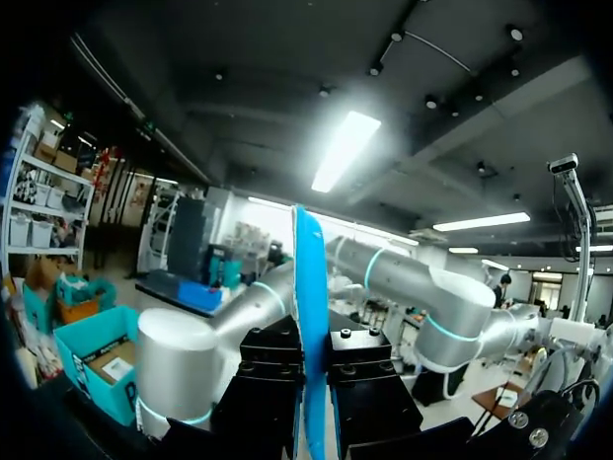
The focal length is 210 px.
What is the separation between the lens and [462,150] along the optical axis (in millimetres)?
2010

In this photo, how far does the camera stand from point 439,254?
482.7 centimetres

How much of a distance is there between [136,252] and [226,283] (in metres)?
2.786

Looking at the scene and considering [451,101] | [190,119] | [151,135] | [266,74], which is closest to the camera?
[451,101]

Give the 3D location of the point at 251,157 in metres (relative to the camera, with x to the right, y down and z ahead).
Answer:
(-1.121, -1.466, 3.944)

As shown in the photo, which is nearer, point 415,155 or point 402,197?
point 415,155

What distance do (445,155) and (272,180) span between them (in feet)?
11.993

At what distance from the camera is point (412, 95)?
1577mm

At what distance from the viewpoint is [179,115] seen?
2635mm

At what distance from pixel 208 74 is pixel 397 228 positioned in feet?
15.939

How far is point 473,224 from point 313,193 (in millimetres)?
3457

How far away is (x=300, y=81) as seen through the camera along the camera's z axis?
1.913m

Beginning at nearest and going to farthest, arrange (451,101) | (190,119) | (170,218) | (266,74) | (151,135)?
(451,101) < (266,74) < (151,135) < (190,119) < (170,218)

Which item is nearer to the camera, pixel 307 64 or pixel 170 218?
pixel 307 64

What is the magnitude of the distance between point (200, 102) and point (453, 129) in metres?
3.357

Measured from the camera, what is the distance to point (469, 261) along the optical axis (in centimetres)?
462.4

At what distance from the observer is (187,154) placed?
336.5 cm

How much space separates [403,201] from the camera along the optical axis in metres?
3.930

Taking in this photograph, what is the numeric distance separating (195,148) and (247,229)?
212.1 centimetres

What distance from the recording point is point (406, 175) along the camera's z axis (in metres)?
2.956

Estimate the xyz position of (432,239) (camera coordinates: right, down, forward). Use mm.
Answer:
(3215, 219, 4632)

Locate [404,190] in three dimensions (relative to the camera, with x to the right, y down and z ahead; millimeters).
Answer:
(1758, -736, 3440)

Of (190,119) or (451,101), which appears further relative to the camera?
(190,119)
